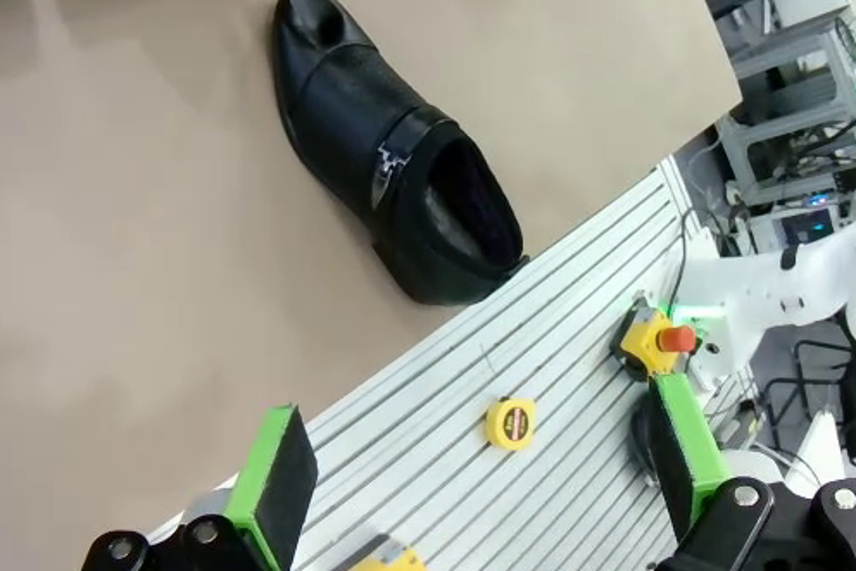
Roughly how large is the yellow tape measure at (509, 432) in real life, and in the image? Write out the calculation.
Actual size ≈ 6.0 cm
Endpoints: (509, 399), (509, 451)
Size in the image = 451 - 399 = 52 px
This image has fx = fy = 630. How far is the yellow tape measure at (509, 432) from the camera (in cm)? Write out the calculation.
Depth = focal length · actual size / size in the image = 630 · 6.0 / 52 = 72.7 cm
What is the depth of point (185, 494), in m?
0.356
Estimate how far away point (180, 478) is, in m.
0.357
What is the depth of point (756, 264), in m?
0.863
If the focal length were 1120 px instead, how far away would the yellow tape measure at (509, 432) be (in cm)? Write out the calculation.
Depth = focal length · actual size / size in the image = 1120 · 6.0 / 52 = 129.2 cm
